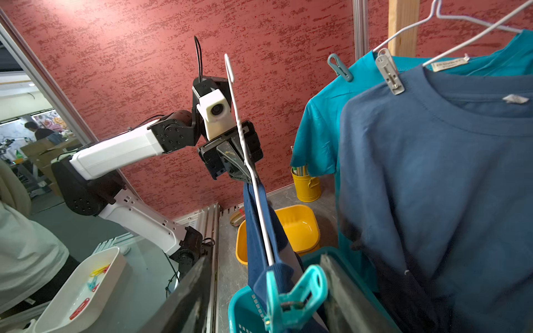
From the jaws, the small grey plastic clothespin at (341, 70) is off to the right as seen in the photo.
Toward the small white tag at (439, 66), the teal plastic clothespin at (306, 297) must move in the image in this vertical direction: up.
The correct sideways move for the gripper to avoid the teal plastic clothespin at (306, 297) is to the left.
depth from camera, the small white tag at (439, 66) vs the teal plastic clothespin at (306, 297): farther
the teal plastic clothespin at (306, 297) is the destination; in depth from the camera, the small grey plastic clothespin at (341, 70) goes closer
